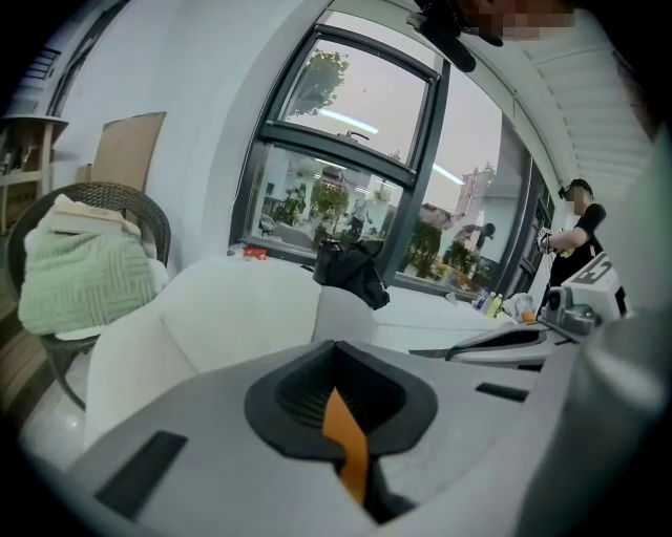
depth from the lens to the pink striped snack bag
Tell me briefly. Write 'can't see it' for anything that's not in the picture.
can't see it
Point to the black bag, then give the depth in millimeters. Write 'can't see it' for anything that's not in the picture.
x=351, y=273, 608 mm
